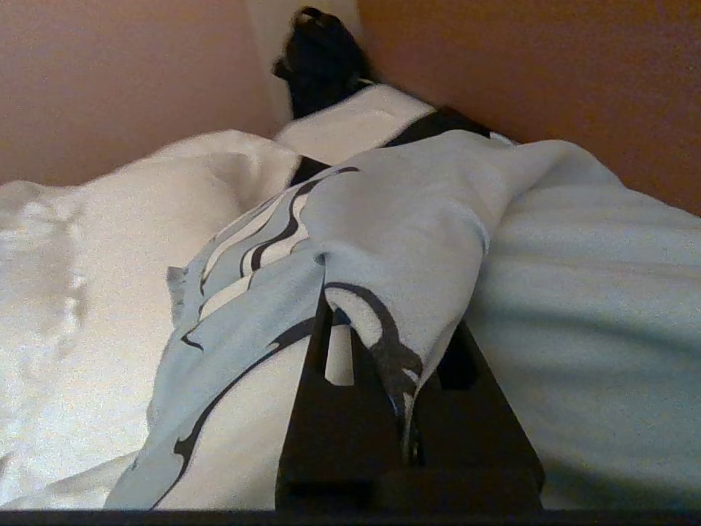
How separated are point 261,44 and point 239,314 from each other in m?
2.06

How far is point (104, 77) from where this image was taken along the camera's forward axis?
5.754ft

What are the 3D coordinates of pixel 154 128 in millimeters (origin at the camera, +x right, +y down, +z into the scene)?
(-811, -551, 1921)

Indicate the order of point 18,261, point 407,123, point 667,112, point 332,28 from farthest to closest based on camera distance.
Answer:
1. point 332,28
2. point 407,123
3. point 18,261
4. point 667,112

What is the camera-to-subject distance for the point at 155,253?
804 millimetres

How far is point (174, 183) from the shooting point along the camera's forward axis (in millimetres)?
974

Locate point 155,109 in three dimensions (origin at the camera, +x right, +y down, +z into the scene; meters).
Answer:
(-0.796, -0.620, 1.893)

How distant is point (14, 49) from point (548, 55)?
173.6 cm

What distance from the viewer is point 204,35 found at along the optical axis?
6.128 ft

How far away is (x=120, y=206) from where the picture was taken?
93.6cm

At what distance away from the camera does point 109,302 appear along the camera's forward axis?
2.408ft

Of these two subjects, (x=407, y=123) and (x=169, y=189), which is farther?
(x=407, y=123)

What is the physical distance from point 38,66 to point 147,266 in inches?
52.91

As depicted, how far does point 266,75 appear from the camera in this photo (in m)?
2.03

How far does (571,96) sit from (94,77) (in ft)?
5.60

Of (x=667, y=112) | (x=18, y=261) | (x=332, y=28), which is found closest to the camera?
(x=667, y=112)

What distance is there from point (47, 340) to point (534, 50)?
0.91 metres

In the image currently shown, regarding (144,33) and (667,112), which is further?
(144,33)

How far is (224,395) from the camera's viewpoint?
0.14 m

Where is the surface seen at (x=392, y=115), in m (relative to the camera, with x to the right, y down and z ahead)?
(0.110, -0.397, 1.276)

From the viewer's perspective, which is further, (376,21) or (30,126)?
(30,126)

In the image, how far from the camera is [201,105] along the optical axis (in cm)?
197.5

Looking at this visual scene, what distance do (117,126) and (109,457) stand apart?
5.093 feet
